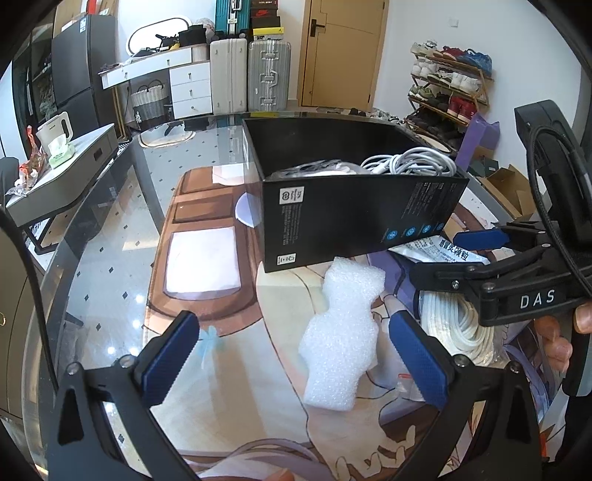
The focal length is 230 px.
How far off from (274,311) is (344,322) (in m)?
0.05

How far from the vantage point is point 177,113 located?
59.65 inches

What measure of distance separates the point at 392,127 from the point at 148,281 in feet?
0.95

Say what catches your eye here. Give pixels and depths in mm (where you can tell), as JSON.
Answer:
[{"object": "glass table", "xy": [111, 266]}, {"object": "white printed pouch", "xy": [440, 252], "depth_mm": 167}, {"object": "bagged white rope coil", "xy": [455, 326]}, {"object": "black open box", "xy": [355, 218], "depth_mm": 145}, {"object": "grey side cabinet", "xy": [59, 181]}, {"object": "printed mat", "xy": [207, 252], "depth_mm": 169}]

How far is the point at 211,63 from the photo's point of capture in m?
1.26

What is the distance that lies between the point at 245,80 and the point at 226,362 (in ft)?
6.48

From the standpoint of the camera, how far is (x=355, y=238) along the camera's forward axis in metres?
0.16

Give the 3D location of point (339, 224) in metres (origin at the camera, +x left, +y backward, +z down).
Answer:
(-0.028, -0.144, -0.014)

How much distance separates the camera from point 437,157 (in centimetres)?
14.8

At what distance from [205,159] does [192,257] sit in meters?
0.19

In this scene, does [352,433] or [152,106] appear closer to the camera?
[352,433]

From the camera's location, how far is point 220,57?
48.99 inches

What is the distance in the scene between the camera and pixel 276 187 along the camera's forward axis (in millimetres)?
108

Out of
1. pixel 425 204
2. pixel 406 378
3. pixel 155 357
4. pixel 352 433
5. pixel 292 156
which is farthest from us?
pixel 292 156

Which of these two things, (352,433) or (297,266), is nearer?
(352,433)

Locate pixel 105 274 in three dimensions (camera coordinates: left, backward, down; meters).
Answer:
(0.166, -0.147, 0.025)

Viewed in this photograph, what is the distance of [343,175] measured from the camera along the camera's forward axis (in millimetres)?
116

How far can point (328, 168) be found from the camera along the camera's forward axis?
147 millimetres
